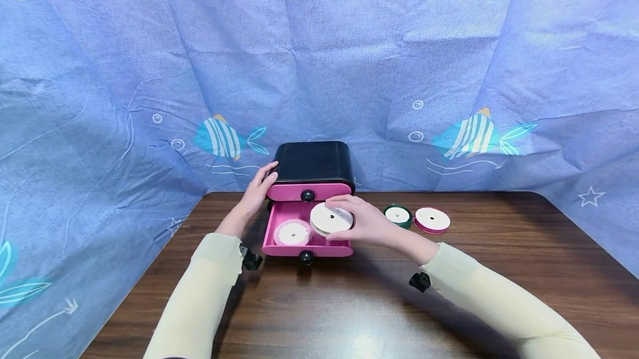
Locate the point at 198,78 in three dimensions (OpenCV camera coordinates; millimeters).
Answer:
(-273, -256, 524)

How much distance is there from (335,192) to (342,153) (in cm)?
13.9

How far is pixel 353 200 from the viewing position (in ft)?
1.367

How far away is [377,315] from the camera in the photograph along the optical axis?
41.2cm

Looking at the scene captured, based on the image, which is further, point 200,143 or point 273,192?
point 200,143

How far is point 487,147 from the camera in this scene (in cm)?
53.6

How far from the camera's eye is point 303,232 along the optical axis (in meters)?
0.482

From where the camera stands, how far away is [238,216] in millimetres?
442

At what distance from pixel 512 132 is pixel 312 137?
18.17 inches

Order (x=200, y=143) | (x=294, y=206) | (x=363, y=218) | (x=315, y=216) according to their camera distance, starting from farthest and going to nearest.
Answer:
(x=200, y=143)
(x=294, y=206)
(x=315, y=216)
(x=363, y=218)

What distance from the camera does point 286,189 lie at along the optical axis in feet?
1.610

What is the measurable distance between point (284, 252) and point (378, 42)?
46.8 cm

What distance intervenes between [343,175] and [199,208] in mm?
467

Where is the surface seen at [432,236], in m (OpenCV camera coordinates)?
(0.274, 0.151, 0.559)

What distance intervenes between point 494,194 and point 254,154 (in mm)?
707

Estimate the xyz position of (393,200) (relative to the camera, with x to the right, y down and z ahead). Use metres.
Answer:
(0.210, 0.064, 0.652)

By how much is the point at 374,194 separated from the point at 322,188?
0.283 metres

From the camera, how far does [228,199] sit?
71.0 cm

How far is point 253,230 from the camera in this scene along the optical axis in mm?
595

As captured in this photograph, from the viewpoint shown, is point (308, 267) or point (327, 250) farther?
point (308, 267)

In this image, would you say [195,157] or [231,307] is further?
[195,157]

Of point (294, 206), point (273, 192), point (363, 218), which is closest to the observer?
point (363, 218)

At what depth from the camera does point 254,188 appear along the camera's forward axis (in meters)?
0.475
